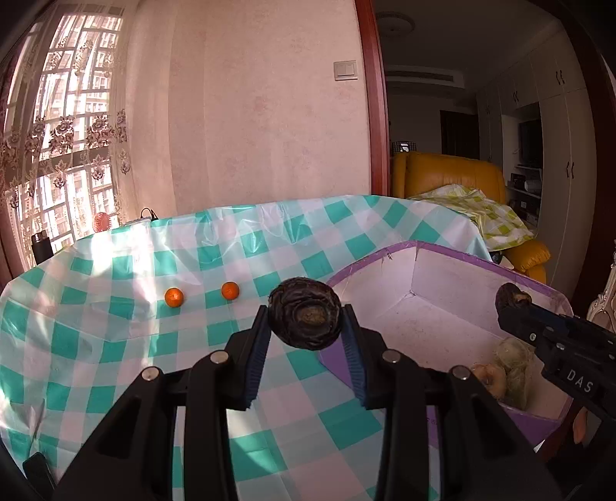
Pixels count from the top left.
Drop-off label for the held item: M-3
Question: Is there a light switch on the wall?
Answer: Yes, there is a light switch on the wall.

Question: What's the range from the camera to the spot at pixel [388, 147]? In inches, please.
Answer: Roughly 29.7 inches from the viewpoint.

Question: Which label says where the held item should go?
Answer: The held item should go to M-3.

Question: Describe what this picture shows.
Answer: A black gripper holds a dark, wrinkled, round object in a home, above a surface spread with a checkered cover, with an open box to the right and a window to the left.

Question: Work out how far the dark wrinkled round fruit near [305, 317] is from the camera's viewpoint. In inches, please.
Answer: Around 4.2 inches.

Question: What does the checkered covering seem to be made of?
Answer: Thin, shiny plastic sheeting

